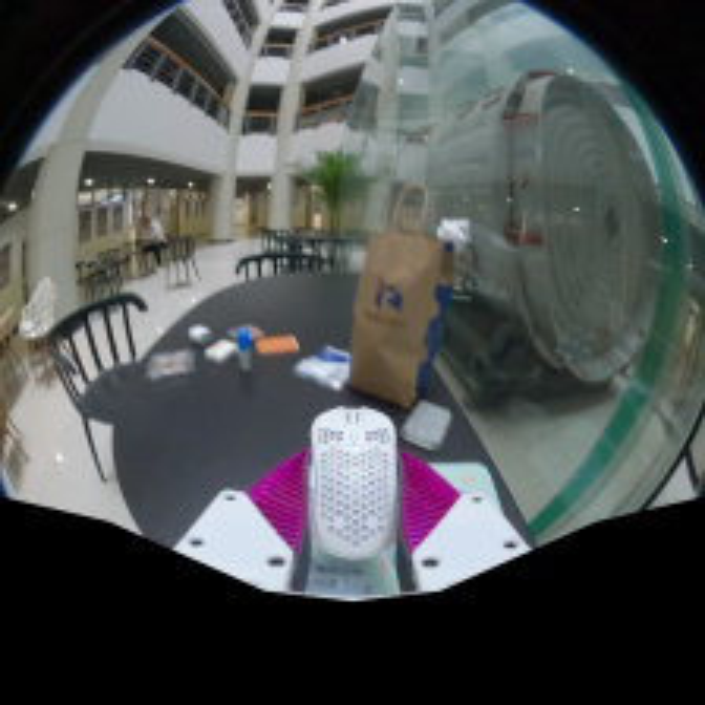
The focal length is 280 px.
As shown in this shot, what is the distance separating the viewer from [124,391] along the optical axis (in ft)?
1.32

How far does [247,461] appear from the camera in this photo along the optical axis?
33.6 centimetres

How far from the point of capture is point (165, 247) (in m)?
4.21

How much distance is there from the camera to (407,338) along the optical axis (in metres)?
0.42

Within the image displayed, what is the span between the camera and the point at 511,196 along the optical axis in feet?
3.20

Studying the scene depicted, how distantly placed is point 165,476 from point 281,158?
826.2cm

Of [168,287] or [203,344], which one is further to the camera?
[168,287]

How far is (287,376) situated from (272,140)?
8.74 meters

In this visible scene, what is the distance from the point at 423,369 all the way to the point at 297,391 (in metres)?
0.23

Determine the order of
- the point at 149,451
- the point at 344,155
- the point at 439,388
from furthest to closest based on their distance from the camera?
the point at 344,155 > the point at 439,388 > the point at 149,451

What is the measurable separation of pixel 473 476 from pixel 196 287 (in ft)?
14.17

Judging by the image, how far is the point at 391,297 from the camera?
404 millimetres

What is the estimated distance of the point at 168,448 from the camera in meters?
0.32

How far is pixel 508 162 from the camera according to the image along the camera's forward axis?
898mm

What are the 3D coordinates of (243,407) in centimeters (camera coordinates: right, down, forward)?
(-18.4, 9.4, 43.3)

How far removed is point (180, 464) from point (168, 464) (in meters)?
0.02

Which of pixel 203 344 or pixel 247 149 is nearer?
pixel 203 344

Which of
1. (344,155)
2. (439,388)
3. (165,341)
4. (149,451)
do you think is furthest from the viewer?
(344,155)

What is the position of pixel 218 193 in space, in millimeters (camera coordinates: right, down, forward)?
(-3865, -4546, 6259)

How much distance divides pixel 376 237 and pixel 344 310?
505 mm

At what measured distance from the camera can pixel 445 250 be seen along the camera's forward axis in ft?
1.15

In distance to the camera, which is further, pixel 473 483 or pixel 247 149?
pixel 247 149

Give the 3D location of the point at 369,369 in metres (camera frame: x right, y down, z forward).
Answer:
(0.029, 0.031, 0.472)
